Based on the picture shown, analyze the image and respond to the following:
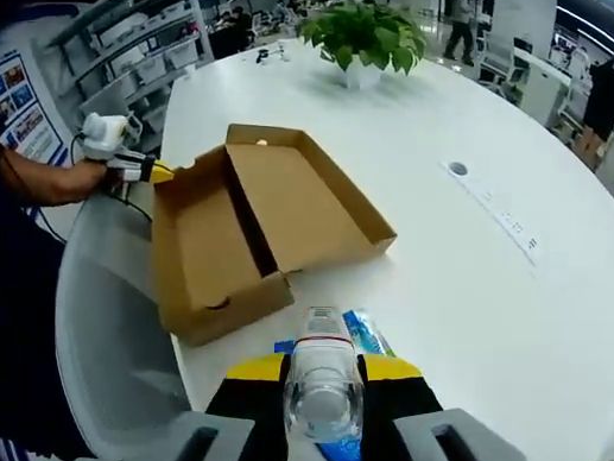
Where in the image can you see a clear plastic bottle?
(323, 383)

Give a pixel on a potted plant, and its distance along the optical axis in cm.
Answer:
[362,38], 51.8 cm

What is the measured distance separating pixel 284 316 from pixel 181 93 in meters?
1.256

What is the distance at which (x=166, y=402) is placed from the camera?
244mm

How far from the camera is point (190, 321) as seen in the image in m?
0.247

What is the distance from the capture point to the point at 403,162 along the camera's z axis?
462 millimetres

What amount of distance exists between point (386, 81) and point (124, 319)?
3.144ft

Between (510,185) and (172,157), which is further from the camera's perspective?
(172,157)

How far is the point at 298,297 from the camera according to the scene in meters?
0.329

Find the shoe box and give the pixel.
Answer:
(252, 216)

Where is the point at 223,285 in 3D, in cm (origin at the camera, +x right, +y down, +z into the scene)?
(-12.5, 8.1, 35.2)

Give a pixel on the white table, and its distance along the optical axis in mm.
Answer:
[501, 261], 306 mm

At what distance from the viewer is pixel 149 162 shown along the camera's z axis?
373mm

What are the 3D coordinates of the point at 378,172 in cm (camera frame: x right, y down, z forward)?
(13.3, -11.0, 45.1)

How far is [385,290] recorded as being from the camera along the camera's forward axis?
316 millimetres

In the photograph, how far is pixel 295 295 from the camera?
0.332 meters

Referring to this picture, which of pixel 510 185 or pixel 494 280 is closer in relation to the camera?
pixel 494 280

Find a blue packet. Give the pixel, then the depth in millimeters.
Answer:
(353, 444), 186 millimeters

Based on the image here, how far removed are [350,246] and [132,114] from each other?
2.333m

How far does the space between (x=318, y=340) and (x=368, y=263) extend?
24.9 centimetres

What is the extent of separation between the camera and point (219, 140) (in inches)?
24.17

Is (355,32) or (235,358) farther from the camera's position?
(355,32)
